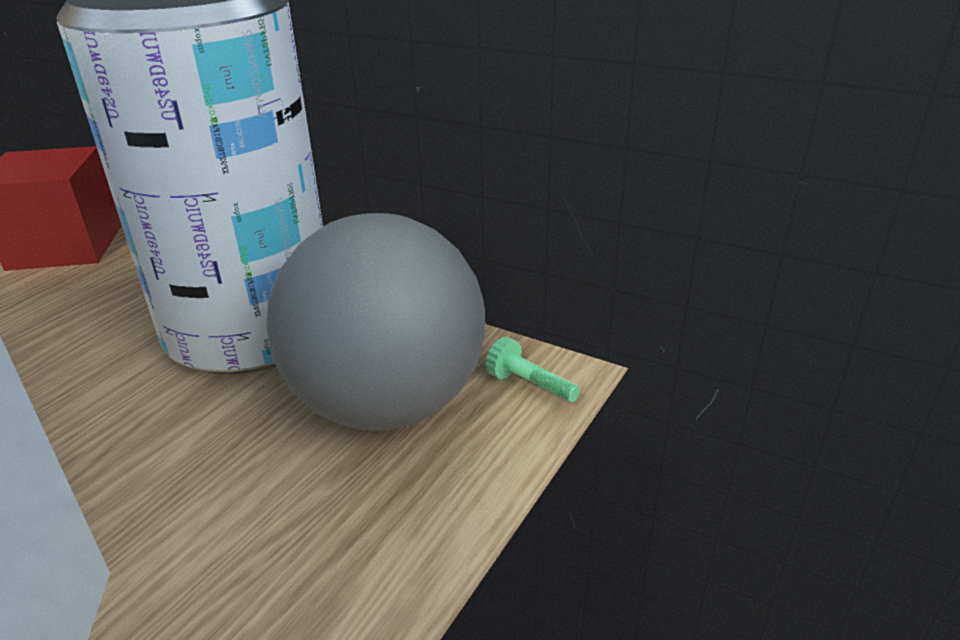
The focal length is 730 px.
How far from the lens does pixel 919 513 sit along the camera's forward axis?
0.40 metres

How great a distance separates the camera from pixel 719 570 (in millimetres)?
488

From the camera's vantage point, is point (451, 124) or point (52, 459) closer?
point (52, 459)

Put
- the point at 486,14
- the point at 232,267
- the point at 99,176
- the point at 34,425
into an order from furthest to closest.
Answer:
the point at 486,14 > the point at 99,176 > the point at 232,267 > the point at 34,425

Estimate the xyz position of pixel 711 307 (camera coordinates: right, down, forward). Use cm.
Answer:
(12.5, -0.7, 39.4)

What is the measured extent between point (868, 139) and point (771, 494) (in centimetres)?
21.8

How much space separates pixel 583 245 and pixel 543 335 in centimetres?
7.2

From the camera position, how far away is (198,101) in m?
0.21

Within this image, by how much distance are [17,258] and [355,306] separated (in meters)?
0.22

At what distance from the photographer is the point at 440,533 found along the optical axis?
0.655 feet

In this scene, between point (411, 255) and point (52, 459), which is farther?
point (411, 255)

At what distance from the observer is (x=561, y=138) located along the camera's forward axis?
38.6cm

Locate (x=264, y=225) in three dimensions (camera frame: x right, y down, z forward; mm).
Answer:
(-69, -30, 234)

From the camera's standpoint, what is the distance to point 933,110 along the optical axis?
301 millimetres

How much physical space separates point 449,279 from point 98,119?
114 millimetres

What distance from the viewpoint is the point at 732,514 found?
459 mm

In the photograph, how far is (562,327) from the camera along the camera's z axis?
44.8 cm
